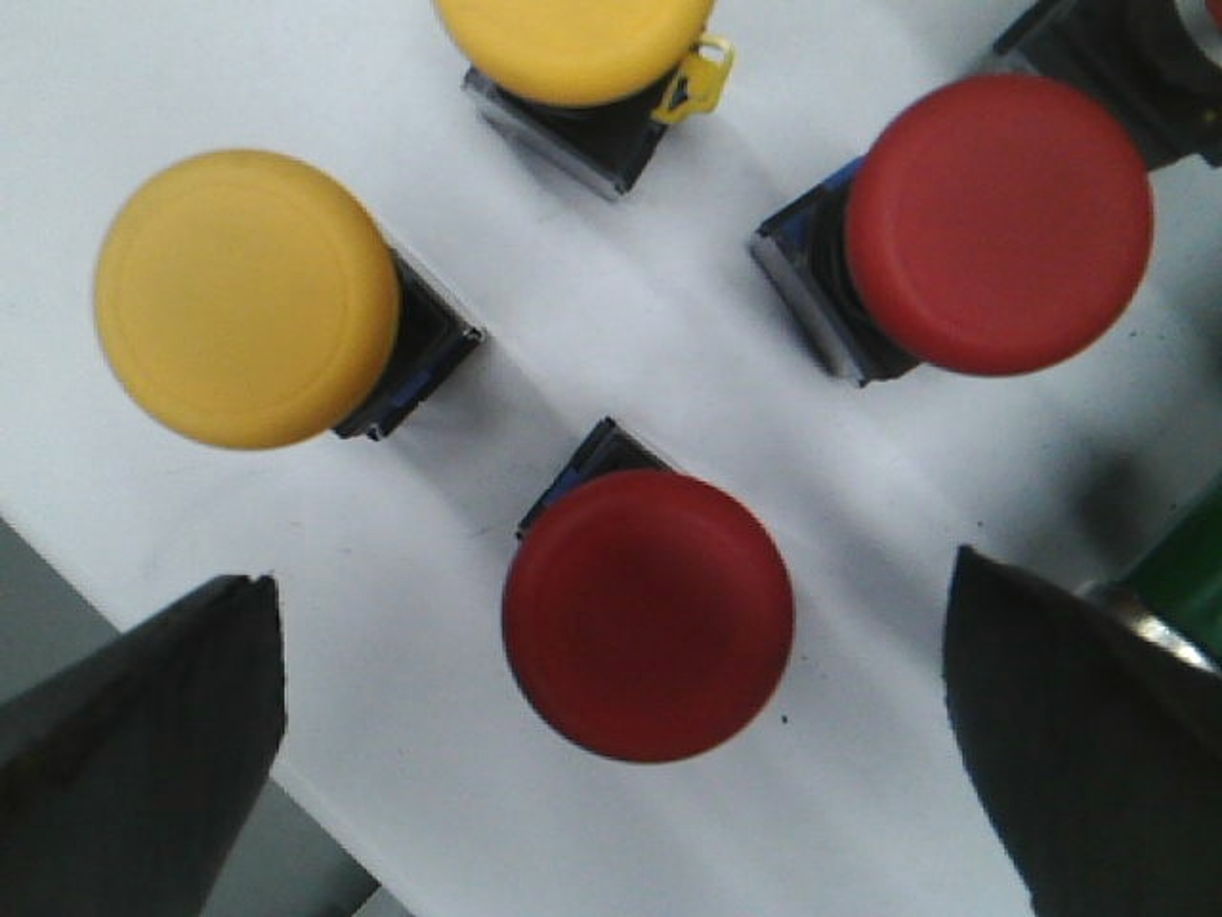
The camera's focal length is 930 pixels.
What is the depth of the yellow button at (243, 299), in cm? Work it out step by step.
Real size ≈ 3.7 cm
Opposite edges: (96, 299), (398, 299)
Size in the image = 398 − 96 = 302 px
Depth = focal length × real size ÷ size in the image = 930 × 3.7 ÷ 302 = 11.4 cm
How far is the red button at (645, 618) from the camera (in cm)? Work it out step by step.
Real size ≈ 3.8 cm
Opposite edges: (545, 719), (750, 513)
Size in the image = √((750 − 545)² + (719 − 513)²) = 291 px
Depth = focal length × real size ÷ size in the image = 930 × 3.8 ÷ 291 = 12.1 cm
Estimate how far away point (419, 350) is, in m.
0.156
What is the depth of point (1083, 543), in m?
0.196
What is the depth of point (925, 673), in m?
0.197
